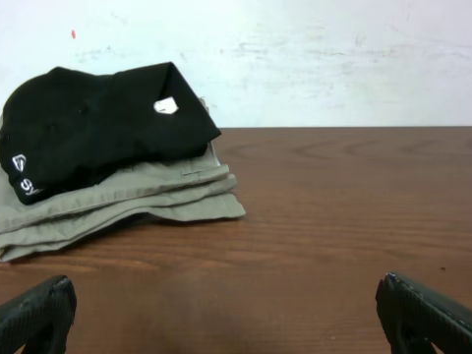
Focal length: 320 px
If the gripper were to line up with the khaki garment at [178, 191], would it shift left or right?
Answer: left
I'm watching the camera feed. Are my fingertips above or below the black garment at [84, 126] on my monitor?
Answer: below
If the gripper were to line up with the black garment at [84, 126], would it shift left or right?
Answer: left
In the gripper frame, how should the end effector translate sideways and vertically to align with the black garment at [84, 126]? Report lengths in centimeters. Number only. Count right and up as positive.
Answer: (-15.1, -2.7)
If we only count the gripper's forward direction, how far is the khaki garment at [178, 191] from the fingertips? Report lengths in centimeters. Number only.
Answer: 24.3
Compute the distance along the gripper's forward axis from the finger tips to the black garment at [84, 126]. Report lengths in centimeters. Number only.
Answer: 25.4
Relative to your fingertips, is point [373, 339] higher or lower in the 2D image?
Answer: lower
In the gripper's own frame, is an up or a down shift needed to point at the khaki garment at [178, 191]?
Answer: down
